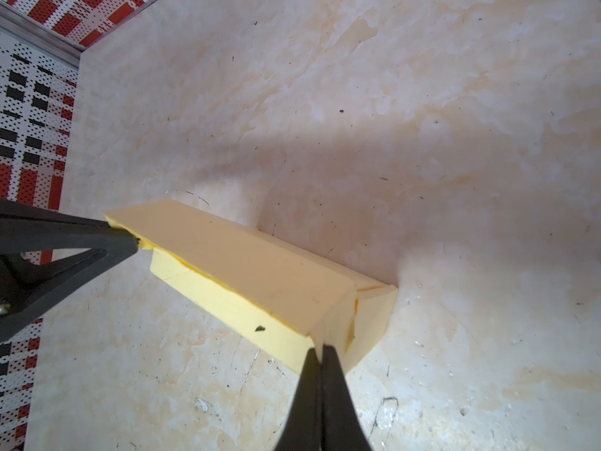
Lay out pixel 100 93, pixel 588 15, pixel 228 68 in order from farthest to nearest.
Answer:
pixel 100 93 > pixel 228 68 > pixel 588 15

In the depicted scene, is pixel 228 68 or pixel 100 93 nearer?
pixel 228 68

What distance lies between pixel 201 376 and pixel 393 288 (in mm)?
233

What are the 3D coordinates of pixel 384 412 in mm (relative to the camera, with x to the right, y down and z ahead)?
(65, 134, 193)

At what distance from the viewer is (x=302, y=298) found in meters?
0.11

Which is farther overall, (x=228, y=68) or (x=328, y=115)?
(x=228, y=68)

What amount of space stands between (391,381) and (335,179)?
162 millimetres

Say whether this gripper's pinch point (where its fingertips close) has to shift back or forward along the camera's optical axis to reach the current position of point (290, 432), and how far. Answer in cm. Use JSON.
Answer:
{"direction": "back", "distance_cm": 3.5}

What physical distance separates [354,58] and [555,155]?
0.18 m

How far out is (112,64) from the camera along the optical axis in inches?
19.17

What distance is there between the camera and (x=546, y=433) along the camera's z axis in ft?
0.48

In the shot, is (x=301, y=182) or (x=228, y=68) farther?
(x=228, y=68)

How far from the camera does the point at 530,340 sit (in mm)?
154

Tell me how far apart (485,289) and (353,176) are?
0.13 meters

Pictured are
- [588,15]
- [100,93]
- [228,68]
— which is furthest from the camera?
[100,93]

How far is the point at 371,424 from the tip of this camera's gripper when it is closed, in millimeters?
149

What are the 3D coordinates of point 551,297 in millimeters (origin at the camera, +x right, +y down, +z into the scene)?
(160, 43, 151)

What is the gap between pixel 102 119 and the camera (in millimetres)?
479

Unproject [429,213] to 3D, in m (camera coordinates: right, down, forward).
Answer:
(0.101, -0.009, 0.191)

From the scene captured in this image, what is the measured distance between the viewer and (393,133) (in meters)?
0.21

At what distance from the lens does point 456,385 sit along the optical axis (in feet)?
0.56

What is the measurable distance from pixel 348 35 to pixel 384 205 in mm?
167

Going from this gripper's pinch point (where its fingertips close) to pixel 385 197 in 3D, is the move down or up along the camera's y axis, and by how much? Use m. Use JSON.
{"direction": "up", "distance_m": 0.070}

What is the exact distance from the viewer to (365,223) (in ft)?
0.71

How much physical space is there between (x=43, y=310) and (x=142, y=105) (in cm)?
35.8

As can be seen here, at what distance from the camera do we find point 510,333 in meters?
0.16

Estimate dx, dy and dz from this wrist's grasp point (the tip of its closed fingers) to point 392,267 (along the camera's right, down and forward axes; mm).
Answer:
(69, -17, 106)
